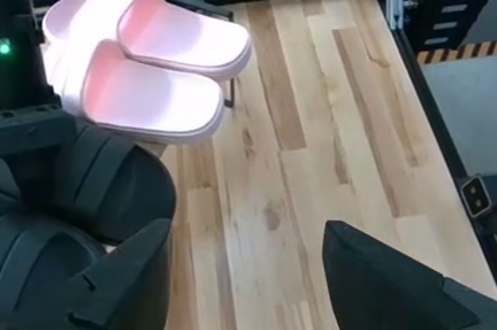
[request] Sweeping your eyes across from the right edge, would the black slide at (113, 179) be seen after or before the midpoint?
[reply] after
[request] If the photo is trimmed a little at a time from the top, which of the black slide at (113, 179) or the pale pink slide at (167, 36) gets cut off first?
[reply] the pale pink slide
